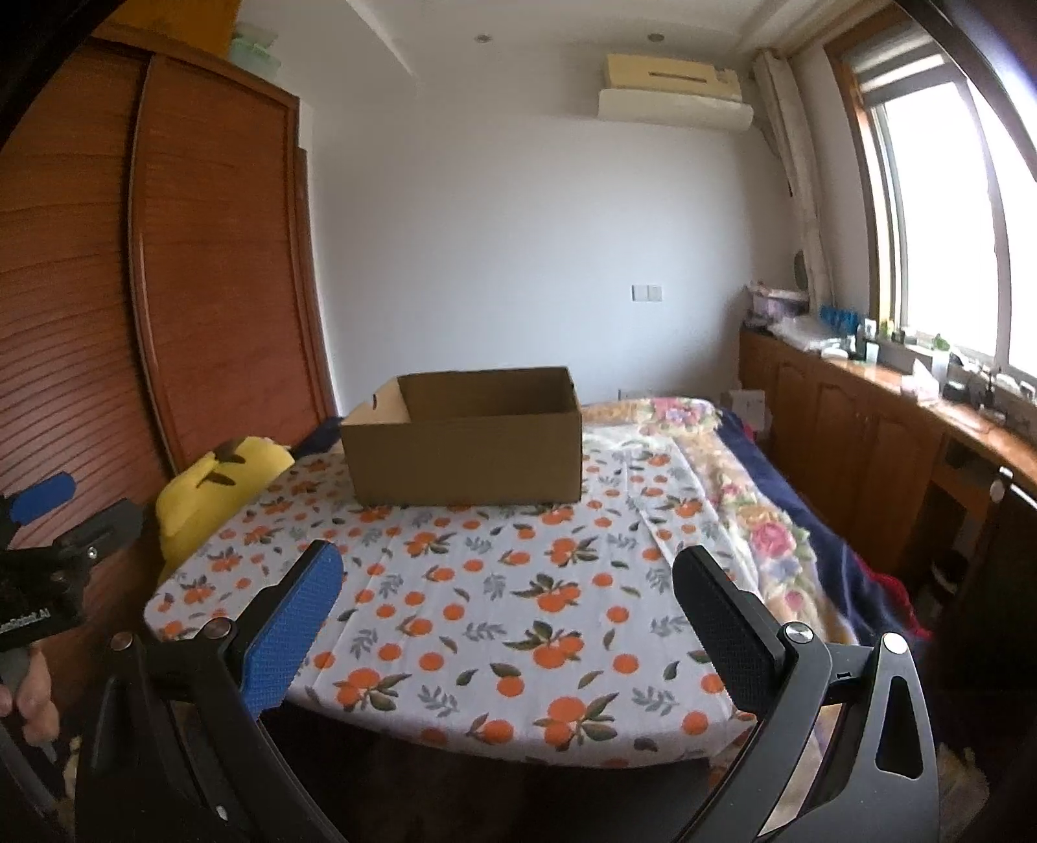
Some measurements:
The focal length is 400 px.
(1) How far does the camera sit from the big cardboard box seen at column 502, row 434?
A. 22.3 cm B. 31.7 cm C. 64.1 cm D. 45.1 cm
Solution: D.
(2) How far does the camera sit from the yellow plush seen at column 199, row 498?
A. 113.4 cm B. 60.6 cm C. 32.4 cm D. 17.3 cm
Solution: B.
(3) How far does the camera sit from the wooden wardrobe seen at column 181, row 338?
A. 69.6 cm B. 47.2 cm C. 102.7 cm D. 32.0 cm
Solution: A.
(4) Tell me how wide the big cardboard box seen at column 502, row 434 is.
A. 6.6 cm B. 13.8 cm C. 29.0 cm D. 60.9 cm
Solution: C.
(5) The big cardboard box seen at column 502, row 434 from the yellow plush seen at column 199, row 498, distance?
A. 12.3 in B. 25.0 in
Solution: B.
